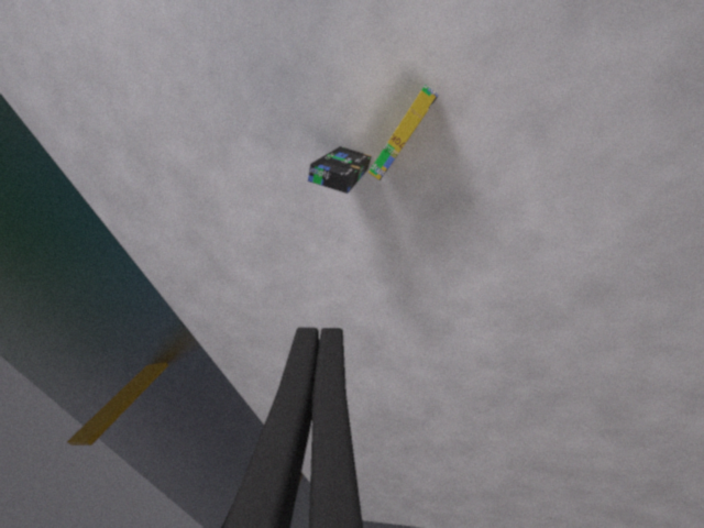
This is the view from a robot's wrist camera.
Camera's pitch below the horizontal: 57°
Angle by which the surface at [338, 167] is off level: 88°
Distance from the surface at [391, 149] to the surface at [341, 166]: 2 inches
